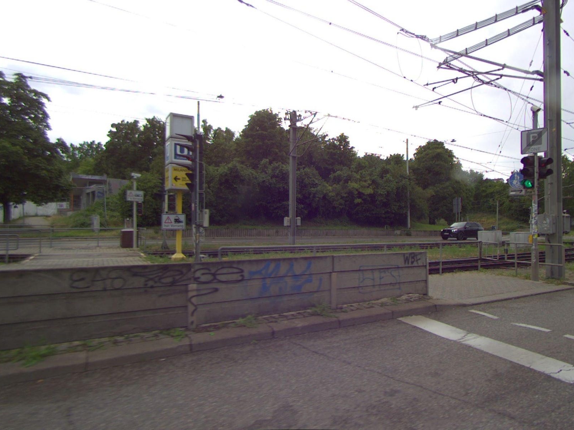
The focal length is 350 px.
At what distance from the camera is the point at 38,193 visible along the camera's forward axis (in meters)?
28.1

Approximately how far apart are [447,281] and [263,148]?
34516mm

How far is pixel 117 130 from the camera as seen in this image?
50.2 metres

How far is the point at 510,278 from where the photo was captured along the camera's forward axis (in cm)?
852

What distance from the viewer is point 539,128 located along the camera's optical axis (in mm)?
8618

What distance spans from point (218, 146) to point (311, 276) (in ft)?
142

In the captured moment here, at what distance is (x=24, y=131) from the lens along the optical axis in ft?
98.5

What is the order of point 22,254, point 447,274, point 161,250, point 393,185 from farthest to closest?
1. point 393,185
2. point 161,250
3. point 22,254
4. point 447,274

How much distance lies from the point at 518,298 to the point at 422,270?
201cm

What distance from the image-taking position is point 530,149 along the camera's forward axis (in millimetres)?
8756

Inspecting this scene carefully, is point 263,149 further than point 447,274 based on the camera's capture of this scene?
Yes

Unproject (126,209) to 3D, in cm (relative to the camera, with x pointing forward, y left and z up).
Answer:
(2738, 1216, 41)

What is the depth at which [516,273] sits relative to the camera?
30.5 feet

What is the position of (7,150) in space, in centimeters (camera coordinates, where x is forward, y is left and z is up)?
(2562, 1946, 431)

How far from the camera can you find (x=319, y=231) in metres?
32.8

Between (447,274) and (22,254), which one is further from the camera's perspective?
(22,254)

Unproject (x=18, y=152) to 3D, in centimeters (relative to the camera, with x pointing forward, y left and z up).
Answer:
(2597, 1898, 429)

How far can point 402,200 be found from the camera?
132 ft

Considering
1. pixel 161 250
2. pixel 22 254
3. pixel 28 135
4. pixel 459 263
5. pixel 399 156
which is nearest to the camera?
pixel 459 263

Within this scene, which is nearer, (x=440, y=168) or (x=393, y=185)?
(x=393, y=185)

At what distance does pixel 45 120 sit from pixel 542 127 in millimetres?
34721

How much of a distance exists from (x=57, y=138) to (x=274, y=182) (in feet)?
57.6

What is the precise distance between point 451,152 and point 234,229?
155 ft
